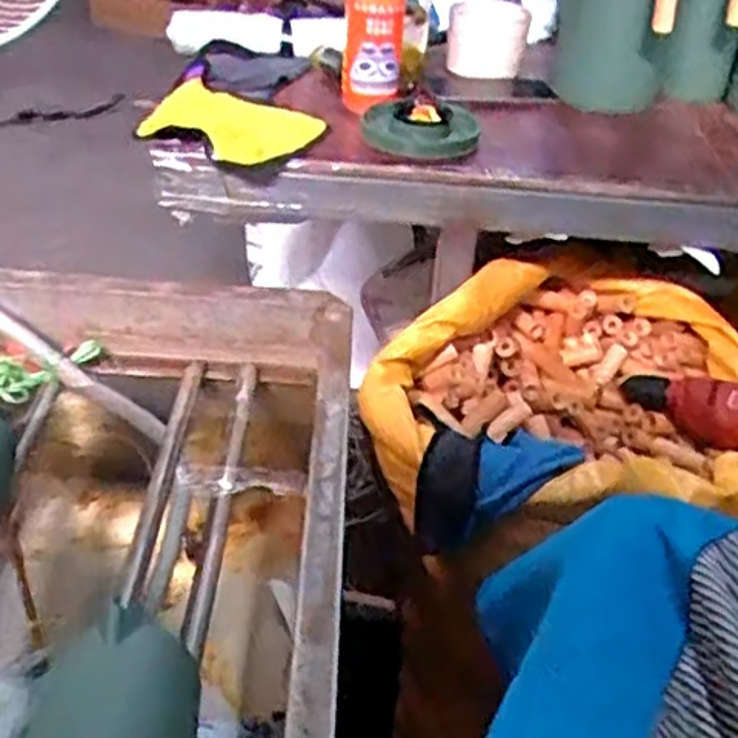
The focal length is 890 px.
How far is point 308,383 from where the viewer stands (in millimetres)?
1021

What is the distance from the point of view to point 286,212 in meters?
0.926

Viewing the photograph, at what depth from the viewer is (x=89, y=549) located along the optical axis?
0.995m

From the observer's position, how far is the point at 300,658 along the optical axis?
605 mm

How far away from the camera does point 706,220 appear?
2.989 feet

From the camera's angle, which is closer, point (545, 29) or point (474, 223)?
point (474, 223)

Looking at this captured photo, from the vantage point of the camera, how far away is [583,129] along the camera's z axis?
1.042 meters

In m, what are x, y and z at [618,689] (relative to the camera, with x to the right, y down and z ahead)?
(0.145, 0.185, 0.519)

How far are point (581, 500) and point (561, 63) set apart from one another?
60.3cm

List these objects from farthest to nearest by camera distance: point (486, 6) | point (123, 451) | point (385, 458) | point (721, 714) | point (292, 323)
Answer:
point (486, 6), point (123, 451), point (292, 323), point (385, 458), point (721, 714)

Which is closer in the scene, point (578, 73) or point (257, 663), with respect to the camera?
point (257, 663)

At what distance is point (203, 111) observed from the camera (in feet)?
3.235

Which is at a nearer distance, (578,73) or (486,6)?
(578,73)

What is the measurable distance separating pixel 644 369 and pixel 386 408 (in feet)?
1.192

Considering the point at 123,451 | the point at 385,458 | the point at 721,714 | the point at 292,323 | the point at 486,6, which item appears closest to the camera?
the point at 721,714

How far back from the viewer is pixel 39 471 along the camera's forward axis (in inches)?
39.60

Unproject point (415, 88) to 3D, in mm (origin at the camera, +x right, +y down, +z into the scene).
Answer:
(57, -345, 1073)

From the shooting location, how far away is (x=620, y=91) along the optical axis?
1.054m

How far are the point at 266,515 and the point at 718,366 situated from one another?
0.541 m

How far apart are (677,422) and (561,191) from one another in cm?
26.3

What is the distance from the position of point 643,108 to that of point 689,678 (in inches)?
29.70

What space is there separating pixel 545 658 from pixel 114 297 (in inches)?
24.92

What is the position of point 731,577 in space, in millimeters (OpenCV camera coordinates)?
(220, 126, 539)
